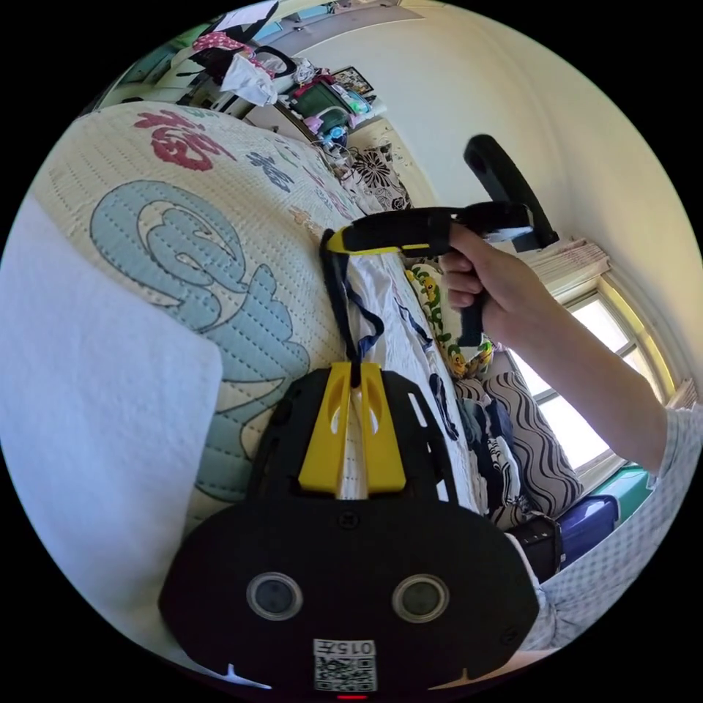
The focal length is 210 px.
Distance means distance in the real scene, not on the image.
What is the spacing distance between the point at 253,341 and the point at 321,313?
7.9 cm

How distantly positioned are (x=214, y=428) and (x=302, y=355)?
72mm

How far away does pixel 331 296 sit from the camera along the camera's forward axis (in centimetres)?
19.0

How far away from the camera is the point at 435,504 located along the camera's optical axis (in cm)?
4.8

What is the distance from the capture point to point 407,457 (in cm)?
6.8

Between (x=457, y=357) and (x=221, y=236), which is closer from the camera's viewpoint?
(x=221, y=236)

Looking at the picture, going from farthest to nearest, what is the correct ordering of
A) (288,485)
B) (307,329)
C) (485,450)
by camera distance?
(485,450) → (307,329) → (288,485)

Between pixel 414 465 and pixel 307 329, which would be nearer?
pixel 414 465

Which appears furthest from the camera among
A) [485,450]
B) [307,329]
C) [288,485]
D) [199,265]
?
[485,450]

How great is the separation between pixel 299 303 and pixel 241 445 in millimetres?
106

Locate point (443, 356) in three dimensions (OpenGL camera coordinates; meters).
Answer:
(0.637, 0.013, -1.411)

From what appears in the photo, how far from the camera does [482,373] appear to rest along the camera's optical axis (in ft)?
4.906

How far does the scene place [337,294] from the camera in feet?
0.616

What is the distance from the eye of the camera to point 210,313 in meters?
0.081

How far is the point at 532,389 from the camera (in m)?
1.473

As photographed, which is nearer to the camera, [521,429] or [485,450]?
[485,450]

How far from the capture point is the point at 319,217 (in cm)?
26.1

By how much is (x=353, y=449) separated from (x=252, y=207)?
0.212 metres

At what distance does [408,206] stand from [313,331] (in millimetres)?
1895

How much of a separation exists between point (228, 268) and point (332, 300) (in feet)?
0.341

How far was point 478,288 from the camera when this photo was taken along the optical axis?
145 millimetres

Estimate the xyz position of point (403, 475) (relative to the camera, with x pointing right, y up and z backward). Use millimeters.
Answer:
(16, -39, -62)

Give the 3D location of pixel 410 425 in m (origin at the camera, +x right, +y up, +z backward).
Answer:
(0.023, -0.027, -0.081)
